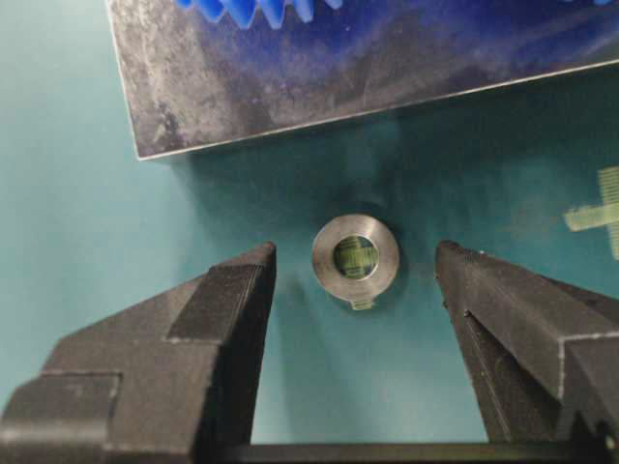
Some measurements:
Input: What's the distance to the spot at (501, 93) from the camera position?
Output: 16.6 cm
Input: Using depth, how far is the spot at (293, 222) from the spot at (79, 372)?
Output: 10.0 cm
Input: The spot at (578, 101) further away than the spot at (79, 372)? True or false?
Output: true
